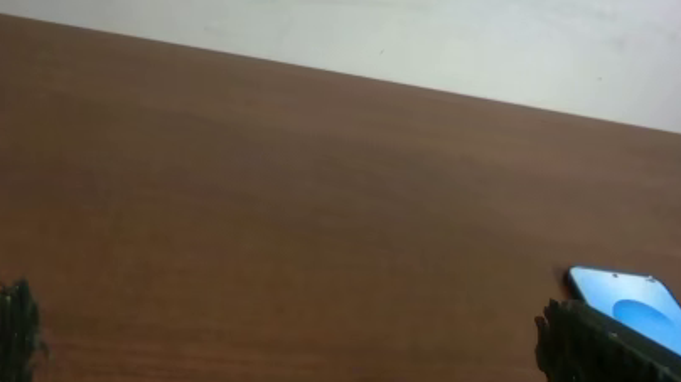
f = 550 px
Estimate the distance from the camera to the phone. In centimeters, please. Digits only.
Answer:
38.0
L/R offset to the phone from the tips? In centimeters, please. Digits only. Use signs: + is left.
Answer:
-22.9
